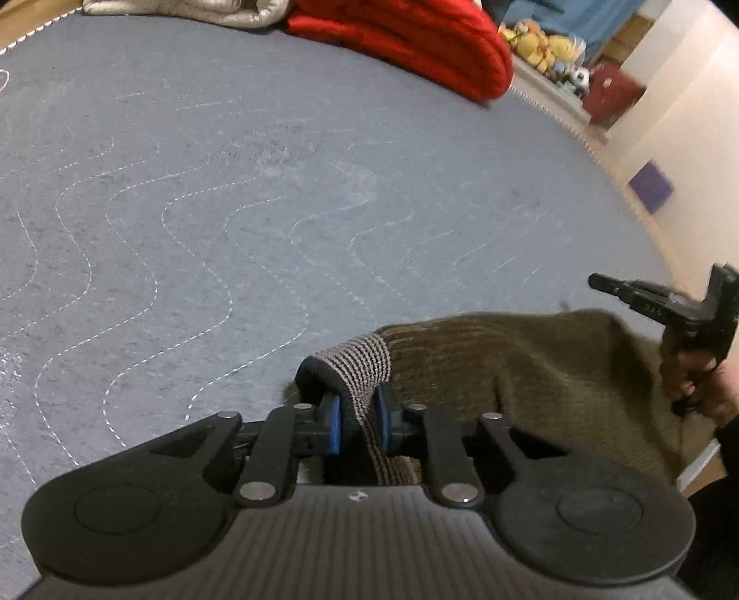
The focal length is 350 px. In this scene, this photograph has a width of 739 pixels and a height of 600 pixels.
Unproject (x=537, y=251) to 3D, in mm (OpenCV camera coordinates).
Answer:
(264, -85, 460)

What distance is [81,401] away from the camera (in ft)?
0.518

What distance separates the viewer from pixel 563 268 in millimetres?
469

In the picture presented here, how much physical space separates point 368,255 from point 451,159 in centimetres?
29.5

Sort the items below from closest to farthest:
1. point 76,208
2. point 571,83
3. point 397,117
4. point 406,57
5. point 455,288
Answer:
point 76,208, point 455,288, point 397,117, point 406,57, point 571,83

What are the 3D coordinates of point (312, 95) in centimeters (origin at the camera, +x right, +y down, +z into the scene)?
(-7.1, -32.5, 45.3)

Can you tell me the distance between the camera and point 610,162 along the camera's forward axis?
48.09 inches

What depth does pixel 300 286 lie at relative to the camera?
10.57 inches

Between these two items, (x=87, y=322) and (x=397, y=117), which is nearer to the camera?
(x=87, y=322)

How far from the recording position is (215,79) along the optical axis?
1.283 ft

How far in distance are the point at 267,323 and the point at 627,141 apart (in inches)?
81.12

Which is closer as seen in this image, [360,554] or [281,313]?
[360,554]

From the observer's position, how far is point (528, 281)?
0.405 metres

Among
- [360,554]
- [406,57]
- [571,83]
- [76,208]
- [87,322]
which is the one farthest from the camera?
[571,83]

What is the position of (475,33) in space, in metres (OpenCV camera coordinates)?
(0.262, -0.619, 0.560)

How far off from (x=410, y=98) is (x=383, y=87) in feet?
0.198

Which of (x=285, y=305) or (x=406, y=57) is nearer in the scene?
(x=285, y=305)

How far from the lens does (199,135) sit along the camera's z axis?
1.035 feet

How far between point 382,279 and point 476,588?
27.9 centimetres

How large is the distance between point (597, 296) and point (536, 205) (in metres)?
0.200

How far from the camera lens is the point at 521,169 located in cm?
62.7

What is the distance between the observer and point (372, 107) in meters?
0.502

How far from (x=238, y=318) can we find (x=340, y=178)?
20.7 cm
